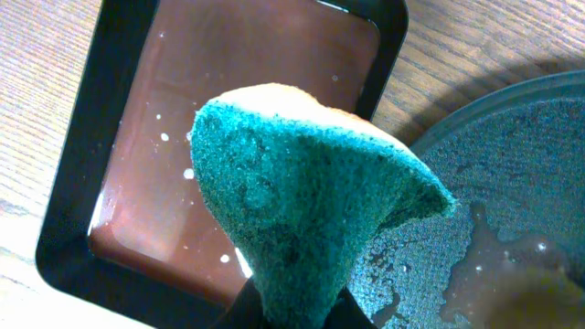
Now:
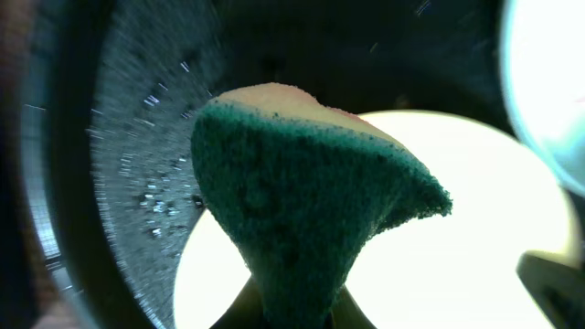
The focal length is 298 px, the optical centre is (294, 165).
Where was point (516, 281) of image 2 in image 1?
out of view
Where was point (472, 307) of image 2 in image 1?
out of view
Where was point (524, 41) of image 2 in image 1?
out of view
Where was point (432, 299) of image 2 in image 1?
out of view
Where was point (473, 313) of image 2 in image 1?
out of view
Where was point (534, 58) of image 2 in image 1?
out of view
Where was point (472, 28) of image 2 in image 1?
out of view
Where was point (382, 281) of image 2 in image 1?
out of view
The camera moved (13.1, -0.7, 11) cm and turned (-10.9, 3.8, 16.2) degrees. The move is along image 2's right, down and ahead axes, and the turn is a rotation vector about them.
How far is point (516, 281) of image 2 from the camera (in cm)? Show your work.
In image 1: out of view, so can't triangulate
Depth by eye ≈ 15.8 cm
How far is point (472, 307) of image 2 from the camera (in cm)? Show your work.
In image 1: out of view, so can't triangulate
Depth by eye ≈ 16.4 cm
